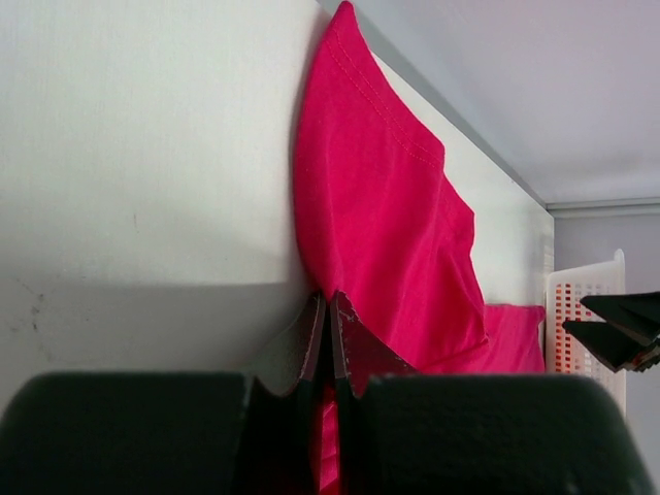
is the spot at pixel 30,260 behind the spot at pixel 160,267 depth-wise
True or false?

False

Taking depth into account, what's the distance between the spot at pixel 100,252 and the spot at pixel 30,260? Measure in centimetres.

1.4 cm

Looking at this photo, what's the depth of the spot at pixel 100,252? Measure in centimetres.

9.4 cm

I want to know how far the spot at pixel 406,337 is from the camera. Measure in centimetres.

21.1 cm

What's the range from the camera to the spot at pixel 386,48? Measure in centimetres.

24.2 cm

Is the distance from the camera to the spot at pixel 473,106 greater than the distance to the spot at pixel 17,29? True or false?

True

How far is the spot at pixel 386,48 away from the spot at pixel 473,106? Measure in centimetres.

12.9 cm

